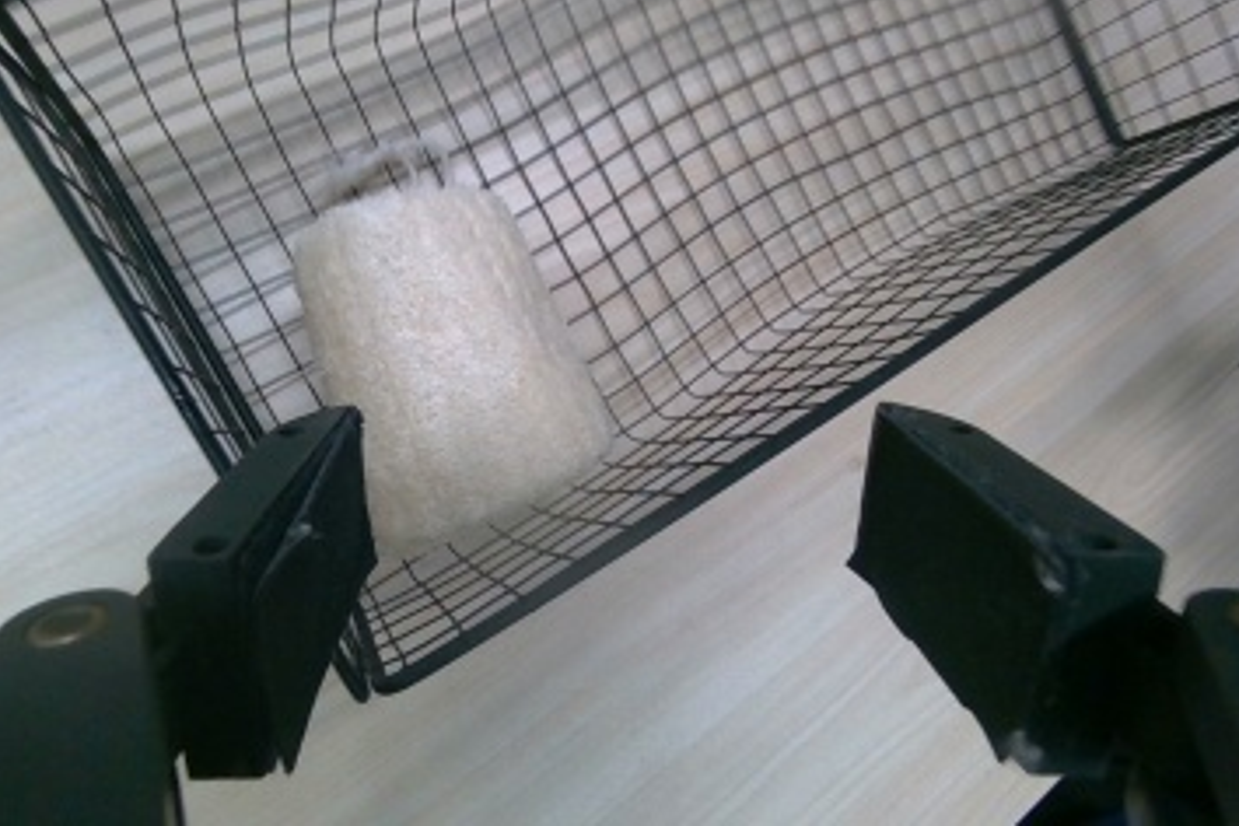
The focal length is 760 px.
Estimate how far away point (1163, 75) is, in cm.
33.3
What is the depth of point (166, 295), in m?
0.202
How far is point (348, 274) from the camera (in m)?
0.168
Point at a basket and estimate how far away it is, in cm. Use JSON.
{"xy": [796, 169], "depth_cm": 27.2}
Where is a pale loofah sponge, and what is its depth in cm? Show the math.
Position in the image: (442, 344)
Endpoints: (395, 191), (505, 515)
Size in the image = √((505 - 395)² + (515 - 191)²) = 342 px
True size ≈ 7.6 cm
Distance from the camera = focal length · true size / size in the image = 760 · 7.6 / 342 = 16.9 cm
